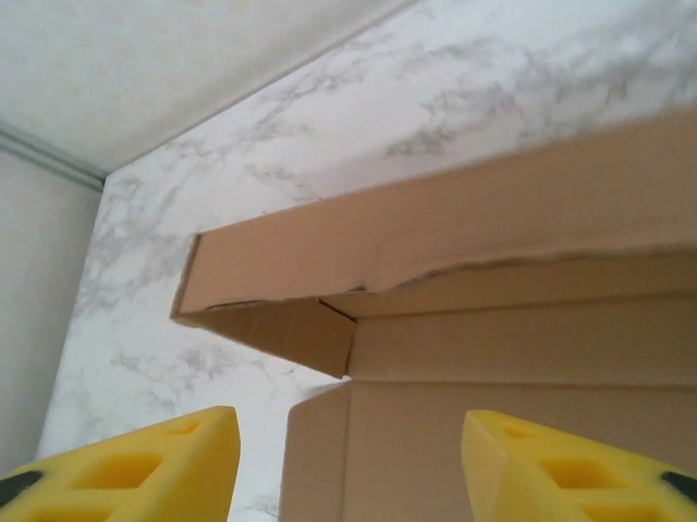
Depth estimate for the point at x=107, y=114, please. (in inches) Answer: 25.1 in or so.
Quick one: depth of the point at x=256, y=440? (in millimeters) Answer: About 374 mm from the camera.
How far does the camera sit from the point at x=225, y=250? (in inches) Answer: Roughly 8.6 in from the viewpoint.
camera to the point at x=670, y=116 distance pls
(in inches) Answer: Its depth is about 4.8 in.
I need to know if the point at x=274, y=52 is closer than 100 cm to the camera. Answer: yes
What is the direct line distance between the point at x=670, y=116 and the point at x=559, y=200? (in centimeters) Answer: Best guess: 3.7 cm.
